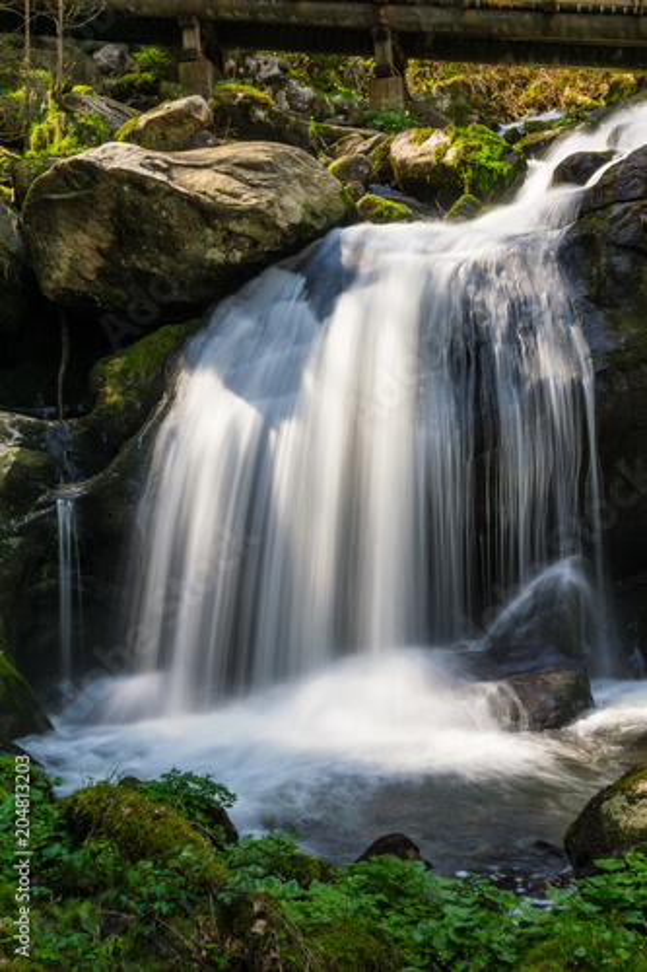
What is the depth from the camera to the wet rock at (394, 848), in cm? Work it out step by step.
Opposite edges: (355, 859), (432, 868)
Actual span across the line of sight ≈ 33.3 cm
Span in pixels = √((432 - 355)² + (868 - 859)²) = 78 px
Focal length ≈ 810 px
Distance = focal length × actual span / span in pixels = 810 × 33.3 / 78 = 345.8 cm
